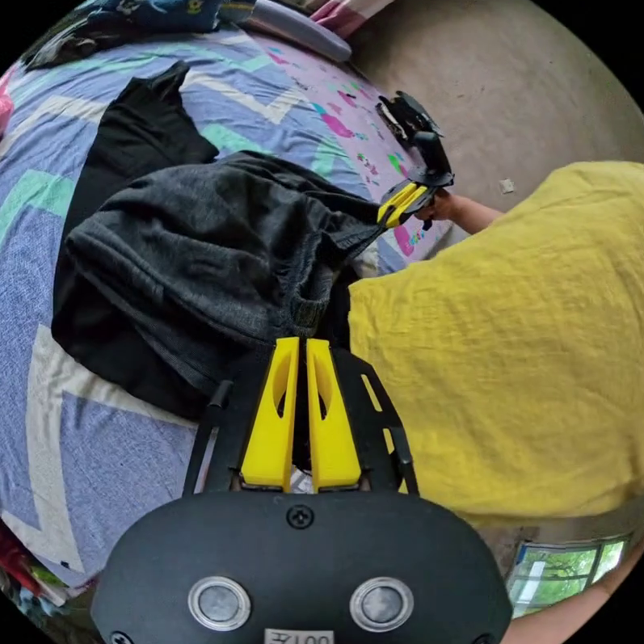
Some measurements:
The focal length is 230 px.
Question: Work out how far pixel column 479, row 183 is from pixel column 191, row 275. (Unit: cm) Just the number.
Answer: 175.9

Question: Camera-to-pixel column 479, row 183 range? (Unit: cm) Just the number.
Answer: 114.9

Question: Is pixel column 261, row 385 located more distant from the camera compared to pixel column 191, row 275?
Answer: no

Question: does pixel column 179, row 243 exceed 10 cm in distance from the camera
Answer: yes

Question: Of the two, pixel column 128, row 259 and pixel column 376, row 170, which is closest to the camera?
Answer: pixel column 128, row 259

